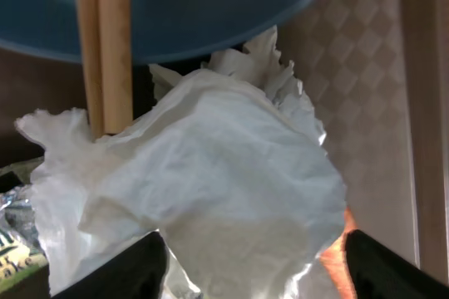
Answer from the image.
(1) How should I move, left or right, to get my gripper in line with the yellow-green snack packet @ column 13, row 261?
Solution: left
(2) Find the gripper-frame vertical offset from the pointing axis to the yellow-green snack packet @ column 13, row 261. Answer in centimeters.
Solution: down 3.1
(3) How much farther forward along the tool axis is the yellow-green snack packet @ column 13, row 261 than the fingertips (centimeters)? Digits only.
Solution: 1.9
